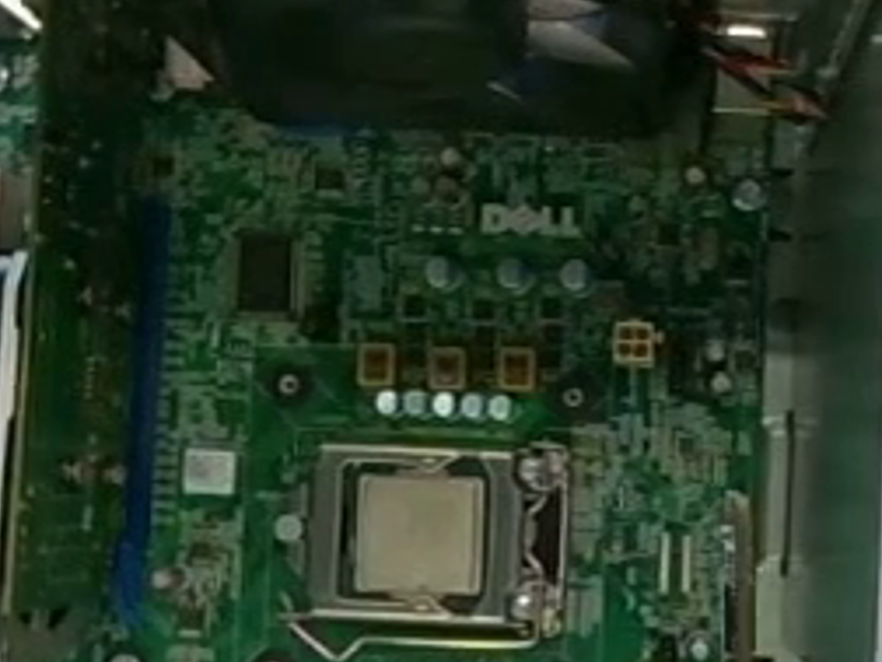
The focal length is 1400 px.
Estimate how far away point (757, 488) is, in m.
0.367
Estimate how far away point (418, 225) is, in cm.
36.7
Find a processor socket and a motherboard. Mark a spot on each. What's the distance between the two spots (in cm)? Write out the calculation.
Processor socket: at (432, 534), depth ≈ 35.8 cm
Motherboard: at (292, 558), depth ≈ 35.9 cm
Difference in the image plane ≈ 3.7 cm
Depth difference = 35.9 - 35.8 = 0.1 cm
Distance = √(difference in the image plane² + depth difference²) = √(3.7² + 0.1²) = 3.7 cm
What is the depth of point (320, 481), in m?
0.360
